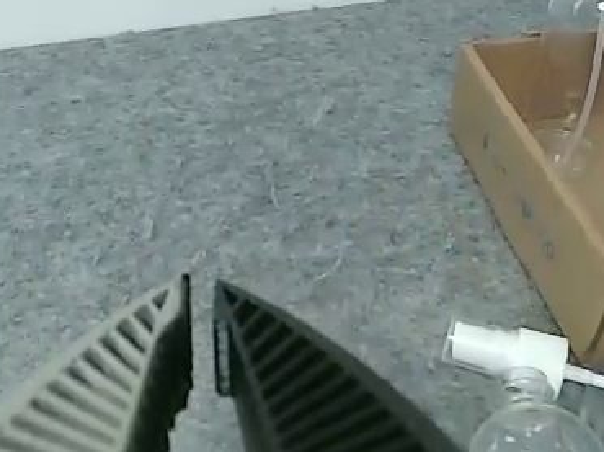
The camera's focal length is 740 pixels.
Query: Would you say point 446,372 or point 567,147 is farther from the camera?
Result: Looking at point 446,372 and point 567,147, the one further back is point 567,147.
Query: Depth to point 369,80, please. (Unit: mm)
Result: Point 369,80 has a depth from the camera of 519 millimetres.
Query: Camera distance of point 13,443, in mm?
Result: Point 13,443 is at a depth of 90 millimetres.
Query: What's the z-distance of point 302,162 from the camera, in mm?
Result: The distance between the lens and point 302,162 is 462 millimetres.
